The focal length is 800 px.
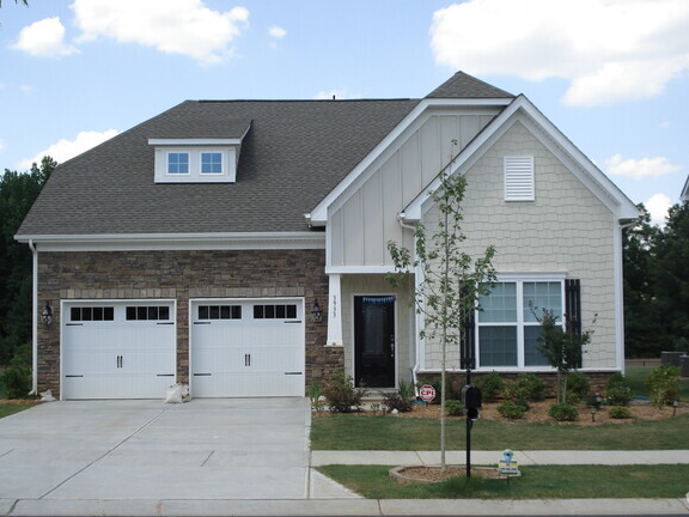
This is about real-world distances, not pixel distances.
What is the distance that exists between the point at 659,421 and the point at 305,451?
22.3ft

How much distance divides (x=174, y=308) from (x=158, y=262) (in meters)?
1.14

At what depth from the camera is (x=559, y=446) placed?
41.9 ft

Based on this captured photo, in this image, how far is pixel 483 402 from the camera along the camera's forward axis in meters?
16.9

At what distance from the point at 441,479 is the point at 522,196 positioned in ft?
29.8

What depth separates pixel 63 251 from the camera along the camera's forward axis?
18961 millimetres

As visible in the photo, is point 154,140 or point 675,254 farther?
point 675,254

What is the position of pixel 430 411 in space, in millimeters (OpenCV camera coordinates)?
(1718, 3065, 16143)

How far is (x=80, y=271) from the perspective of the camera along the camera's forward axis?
1895 cm

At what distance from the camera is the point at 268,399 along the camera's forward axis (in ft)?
62.0

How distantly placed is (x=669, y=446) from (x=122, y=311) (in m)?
12.4

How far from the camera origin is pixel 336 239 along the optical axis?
1811cm

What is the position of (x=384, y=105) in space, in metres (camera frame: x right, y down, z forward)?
(1.24, -4.71, 24.79)

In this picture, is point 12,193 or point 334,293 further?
point 12,193

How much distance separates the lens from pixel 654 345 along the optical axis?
46.0m

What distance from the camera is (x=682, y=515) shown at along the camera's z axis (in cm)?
905

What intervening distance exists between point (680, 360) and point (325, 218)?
1339 centimetres

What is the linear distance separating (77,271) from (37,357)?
2.23m

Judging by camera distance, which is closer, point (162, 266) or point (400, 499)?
point (400, 499)

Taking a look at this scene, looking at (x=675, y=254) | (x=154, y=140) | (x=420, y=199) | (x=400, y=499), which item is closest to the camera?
(x=400, y=499)

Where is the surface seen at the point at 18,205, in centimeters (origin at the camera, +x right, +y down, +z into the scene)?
(-2084, -340, 5088)

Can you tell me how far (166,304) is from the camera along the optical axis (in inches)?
752

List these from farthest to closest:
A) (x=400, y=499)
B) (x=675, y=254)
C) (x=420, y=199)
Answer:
(x=675, y=254)
(x=420, y=199)
(x=400, y=499)
